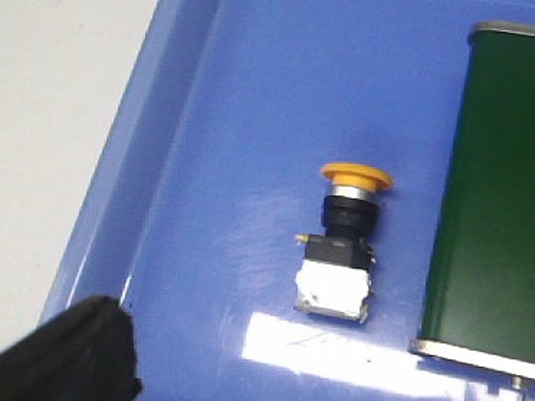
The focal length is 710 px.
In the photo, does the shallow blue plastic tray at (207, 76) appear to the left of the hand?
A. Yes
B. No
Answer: A
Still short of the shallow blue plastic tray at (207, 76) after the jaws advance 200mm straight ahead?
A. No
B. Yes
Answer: B
